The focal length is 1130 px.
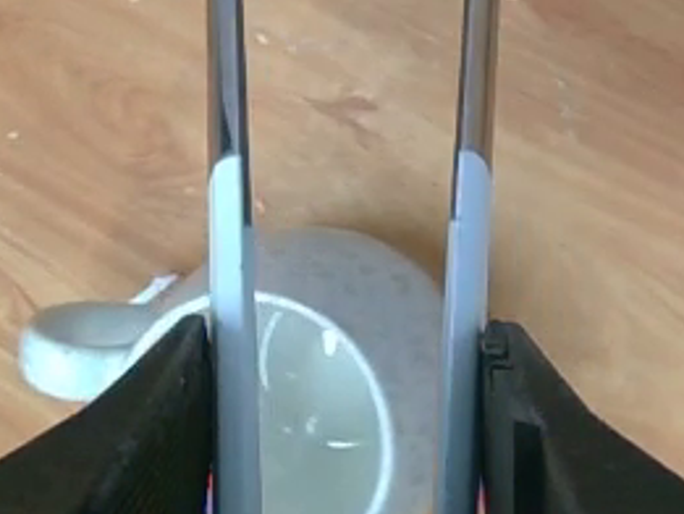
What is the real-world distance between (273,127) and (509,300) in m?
0.10

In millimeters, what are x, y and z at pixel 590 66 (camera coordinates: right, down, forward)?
(76, -58, 338)

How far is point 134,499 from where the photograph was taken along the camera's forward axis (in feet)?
0.31

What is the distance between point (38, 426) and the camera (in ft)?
1.37

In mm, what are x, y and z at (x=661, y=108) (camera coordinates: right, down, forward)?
(97, -45, 334)

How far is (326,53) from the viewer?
36.4 cm

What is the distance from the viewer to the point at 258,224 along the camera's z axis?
38.0 cm

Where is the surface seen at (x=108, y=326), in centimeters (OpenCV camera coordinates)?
(-6.6, 2.0, 33.0)

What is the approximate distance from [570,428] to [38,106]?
328 mm

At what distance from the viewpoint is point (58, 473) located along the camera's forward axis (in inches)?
3.73

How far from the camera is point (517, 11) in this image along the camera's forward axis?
343mm

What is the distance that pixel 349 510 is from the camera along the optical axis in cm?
29.0

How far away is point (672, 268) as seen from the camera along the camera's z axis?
33.9 cm

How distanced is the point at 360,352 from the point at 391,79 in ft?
0.36

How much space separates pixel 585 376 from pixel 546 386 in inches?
9.51

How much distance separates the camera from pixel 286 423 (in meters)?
0.30
